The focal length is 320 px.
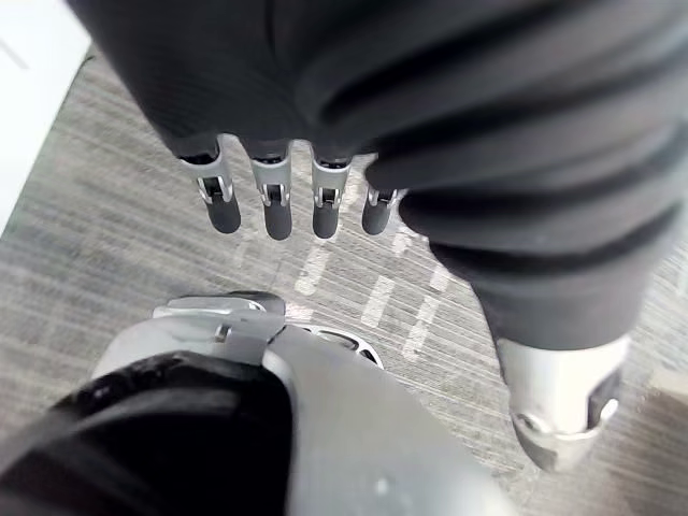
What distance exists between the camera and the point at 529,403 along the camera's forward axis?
0.108 meters

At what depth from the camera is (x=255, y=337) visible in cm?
12.5

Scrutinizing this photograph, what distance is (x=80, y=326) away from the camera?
554 mm

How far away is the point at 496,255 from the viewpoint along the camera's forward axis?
0.077m

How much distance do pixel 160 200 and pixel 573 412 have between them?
2.206 feet

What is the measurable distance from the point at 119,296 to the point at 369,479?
0.650 metres

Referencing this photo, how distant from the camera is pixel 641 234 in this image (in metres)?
0.069

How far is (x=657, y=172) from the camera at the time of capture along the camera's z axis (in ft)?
0.202

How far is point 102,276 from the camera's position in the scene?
1.860 ft

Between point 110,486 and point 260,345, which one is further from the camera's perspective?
point 260,345

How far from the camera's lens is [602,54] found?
0.155ft

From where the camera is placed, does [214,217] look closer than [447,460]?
No

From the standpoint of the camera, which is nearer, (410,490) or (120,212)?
(410,490)

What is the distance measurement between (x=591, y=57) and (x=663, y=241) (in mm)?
47

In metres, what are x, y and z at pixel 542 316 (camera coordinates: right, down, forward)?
(0.047, 0.012, 0.082)

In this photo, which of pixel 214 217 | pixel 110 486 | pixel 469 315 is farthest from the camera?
pixel 469 315

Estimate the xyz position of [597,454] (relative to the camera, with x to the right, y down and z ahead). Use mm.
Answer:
(661, 511, 887)

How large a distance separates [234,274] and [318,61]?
618 millimetres

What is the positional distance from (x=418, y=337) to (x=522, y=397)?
63.6 centimetres

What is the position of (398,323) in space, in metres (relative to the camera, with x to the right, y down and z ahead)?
(0.096, 0.122, 0.713)

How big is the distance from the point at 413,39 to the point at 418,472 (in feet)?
0.292

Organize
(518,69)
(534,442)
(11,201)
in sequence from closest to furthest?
(518,69), (534,442), (11,201)

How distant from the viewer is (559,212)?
6.3 centimetres
